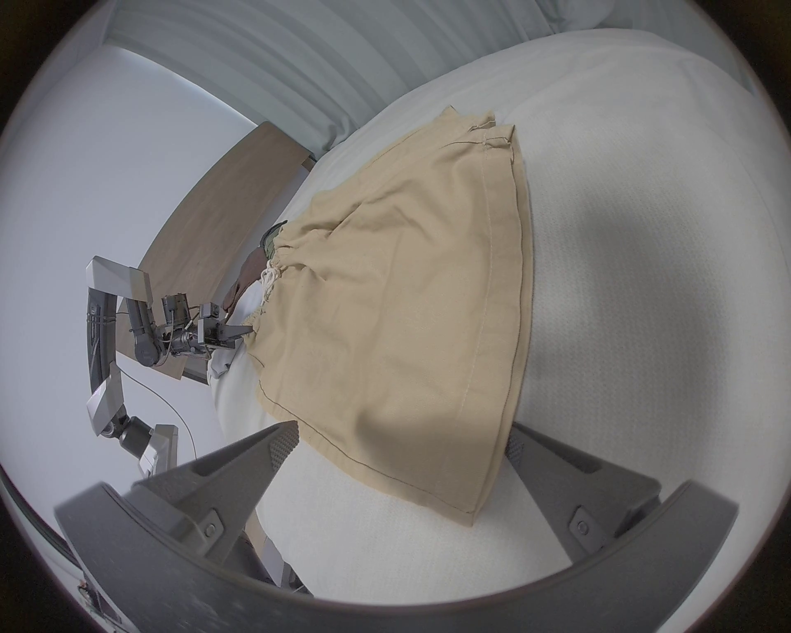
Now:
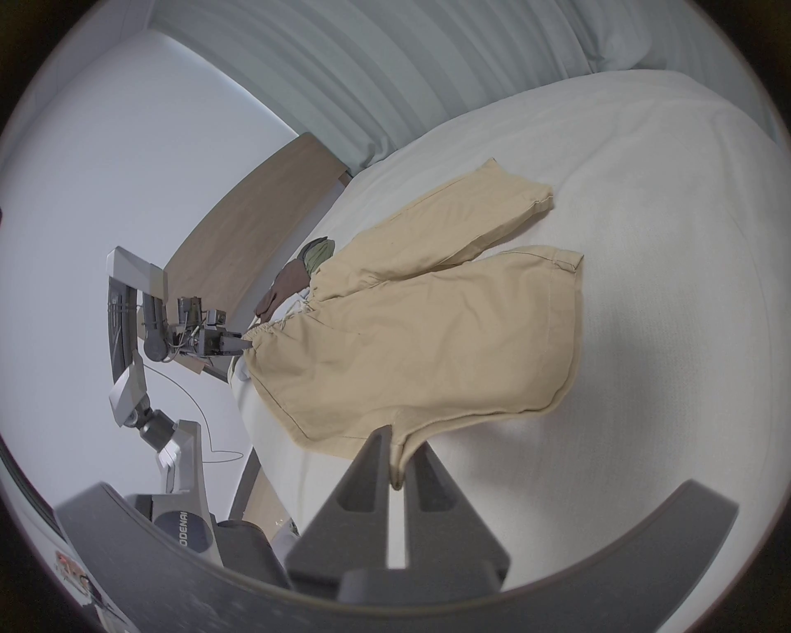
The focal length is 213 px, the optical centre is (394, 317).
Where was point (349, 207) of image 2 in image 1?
[310, 188]
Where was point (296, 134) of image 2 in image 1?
[255, 124]
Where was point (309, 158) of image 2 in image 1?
[270, 147]
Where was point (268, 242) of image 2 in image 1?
[234, 236]
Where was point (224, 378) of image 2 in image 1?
[202, 380]
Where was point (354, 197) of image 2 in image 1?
[315, 179]
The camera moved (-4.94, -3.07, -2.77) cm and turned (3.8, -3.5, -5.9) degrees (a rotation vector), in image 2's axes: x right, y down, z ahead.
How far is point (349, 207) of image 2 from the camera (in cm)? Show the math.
Same point in image 1: (310, 188)
Lens distortion: too large to triangulate
Depth ≈ 81.7 cm
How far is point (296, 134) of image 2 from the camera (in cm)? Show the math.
Same point in image 1: (255, 124)
Lens distortion: too large to triangulate
Depth ≈ 107.1 cm
